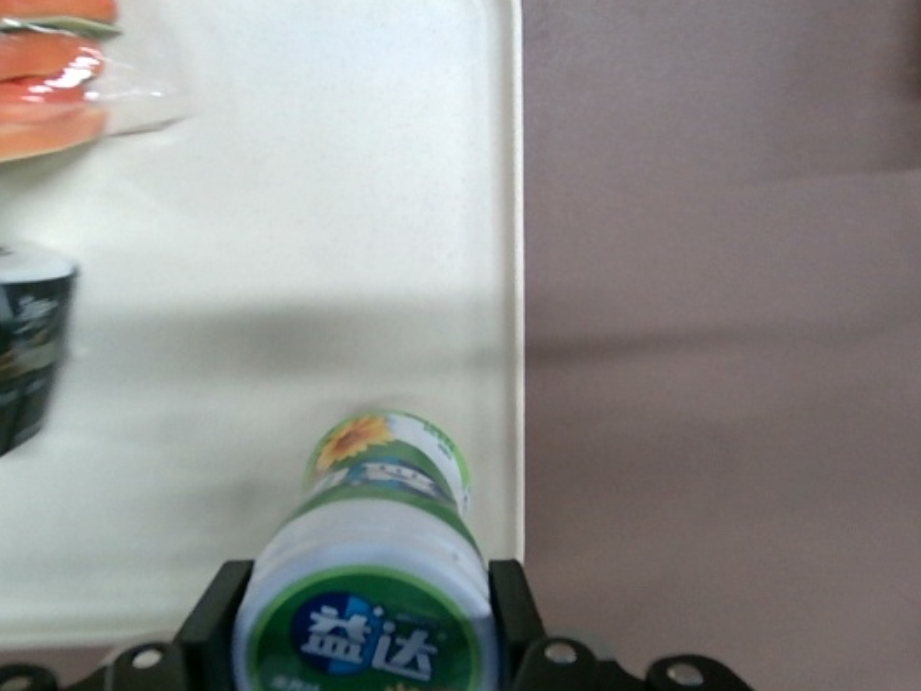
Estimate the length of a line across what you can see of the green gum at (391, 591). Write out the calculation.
Actual span: about 4.9 cm
Edge pixels: (236, 618), (487, 575)
Span in pixels = sqrt((487 - 236)^2 + (618 - 575)^2) = 255 px
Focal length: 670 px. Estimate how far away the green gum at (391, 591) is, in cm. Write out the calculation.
Depth = focal length * actual span / span in pixels = 670 * 4.9 / 255 = 12.9 cm
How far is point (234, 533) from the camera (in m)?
0.278
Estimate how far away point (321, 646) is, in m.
0.127
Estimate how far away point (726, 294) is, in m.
0.261
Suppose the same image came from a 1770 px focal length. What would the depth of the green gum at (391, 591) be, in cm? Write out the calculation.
Depth = focal length * actual span / span in pixels = 1770 * 4.9 / 255 = 34.0 cm
